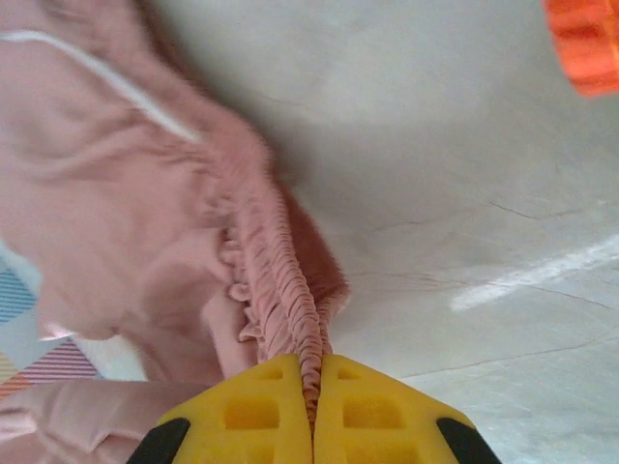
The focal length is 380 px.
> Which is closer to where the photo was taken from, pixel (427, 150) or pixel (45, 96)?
pixel (427, 150)
